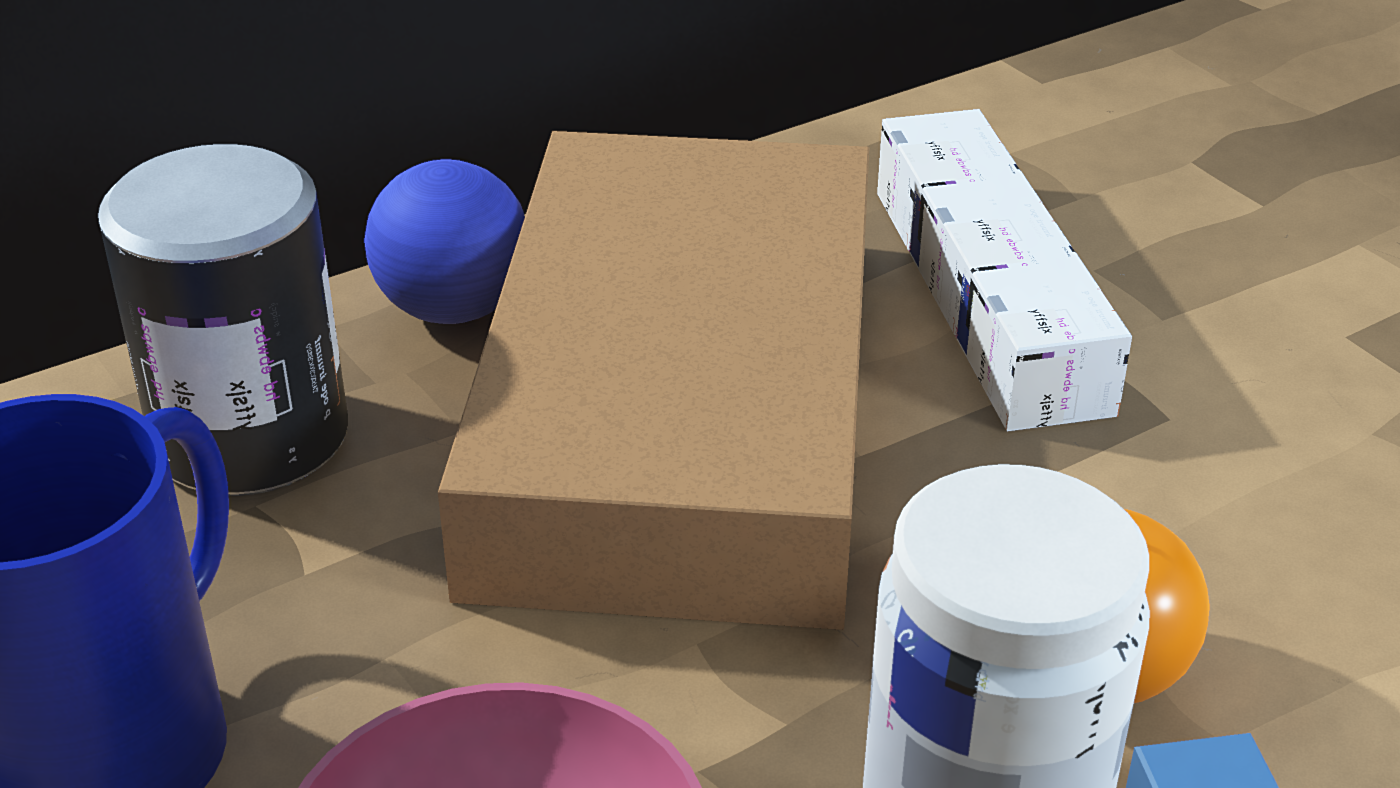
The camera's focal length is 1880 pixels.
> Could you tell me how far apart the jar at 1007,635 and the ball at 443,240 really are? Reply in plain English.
The real-world distance between the jar at 1007,635 and the ball at 443,240 is approximately 14.3 inches.
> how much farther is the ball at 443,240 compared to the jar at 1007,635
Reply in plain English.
The extra depth of the ball at 443,240 over the jar at 1007,635 is 11.7 inches.
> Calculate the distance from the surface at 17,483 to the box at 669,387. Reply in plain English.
The actual distance between the surface at 17,483 and the box at 669,387 is close to 8.6 inches.
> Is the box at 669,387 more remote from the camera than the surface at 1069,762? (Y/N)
Y
